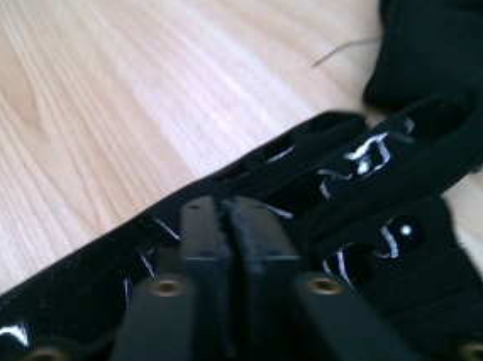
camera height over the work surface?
It's 0.116 m up.
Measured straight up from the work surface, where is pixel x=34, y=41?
It's 0.000 m up.
